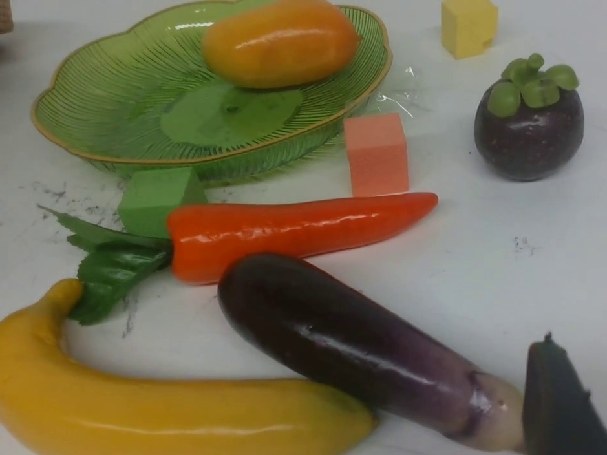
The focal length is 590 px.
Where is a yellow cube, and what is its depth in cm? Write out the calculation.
Pixel: (468, 27)
Endpoints: (441, 29), (496, 29)
Span in pixels = 496 - 441 = 55 px
Actual span: about 4.5 cm
Depth = focal length * actual span / span in pixels = 590 * 4.5 / 55 = 48.3 cm
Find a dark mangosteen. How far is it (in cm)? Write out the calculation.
Pixel: (530, 136)
Endpoints: (492, 169), (574, 70)
Span in pixels = sqrt((574 - 492)^2 + (169 - 70)^2) = 129 px
Actual span: about 7.0 cm
Depth = focal length * actual span / span in pixels = 590 * 7.0 / 129 = 32.0 cm
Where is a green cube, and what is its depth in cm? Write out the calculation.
Pixel: (152, 200)
Endpoints: (118, 207), (206, 199)
Span in pixels = sqrt((206 - 118)^2 + (207 - 199)^2) = 88 px
Actual span: about 4.7 cm
Depth = focal length * actual span / span in pixels = 590 * 4.7 / 88 = 31.5 cm
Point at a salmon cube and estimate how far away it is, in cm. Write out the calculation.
Pixel: (377, 156)
Endpoints: (347, 159), (406, 151)
Span in pixels = sqrt((406 - 347)^2 + (159 - 151)^2) = 60 px
Actual span: about 3.4 cm
Depth = focal length * actual span / span in pixels = 590 * 3.4 / 60 = 33.4 cm
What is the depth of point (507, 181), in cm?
36.0
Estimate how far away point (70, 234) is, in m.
0.360
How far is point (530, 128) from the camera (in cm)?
32.5
